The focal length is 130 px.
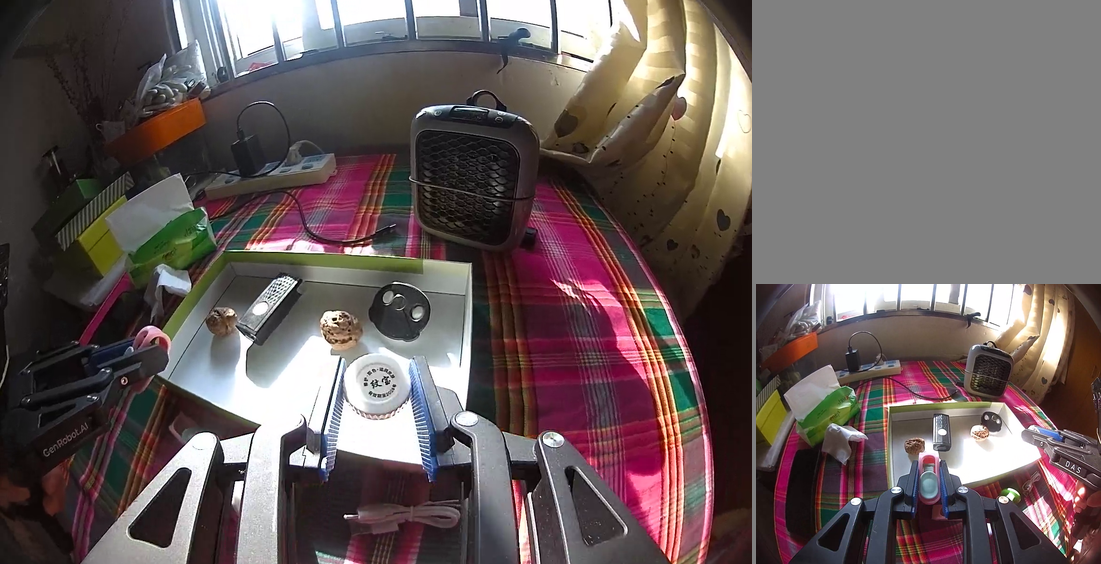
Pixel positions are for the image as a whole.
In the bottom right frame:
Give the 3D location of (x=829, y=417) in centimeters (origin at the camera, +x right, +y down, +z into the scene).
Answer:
(-17.7, -2.5, 19.1)

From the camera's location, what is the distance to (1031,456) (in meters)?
0.18

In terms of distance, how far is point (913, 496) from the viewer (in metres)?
0.07

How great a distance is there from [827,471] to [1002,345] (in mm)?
719

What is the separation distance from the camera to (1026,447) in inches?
7.73

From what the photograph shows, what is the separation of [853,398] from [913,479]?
0.21 meters

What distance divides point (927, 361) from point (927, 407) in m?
0.34

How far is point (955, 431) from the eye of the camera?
0.23 meters

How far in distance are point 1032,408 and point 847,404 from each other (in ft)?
1.63

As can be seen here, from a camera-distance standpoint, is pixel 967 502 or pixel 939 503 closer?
pixel 967 502

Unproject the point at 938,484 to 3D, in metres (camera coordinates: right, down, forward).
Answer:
(0.008, 0.042, 0.098)

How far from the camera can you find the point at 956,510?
64 mm

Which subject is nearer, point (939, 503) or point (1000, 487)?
point (939, 503)

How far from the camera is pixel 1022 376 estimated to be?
58.2 cm

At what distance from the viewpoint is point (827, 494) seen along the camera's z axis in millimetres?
136

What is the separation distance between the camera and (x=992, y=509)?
0.200 ft

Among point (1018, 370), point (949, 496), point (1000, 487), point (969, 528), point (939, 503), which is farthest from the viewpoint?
point (1018, 370)
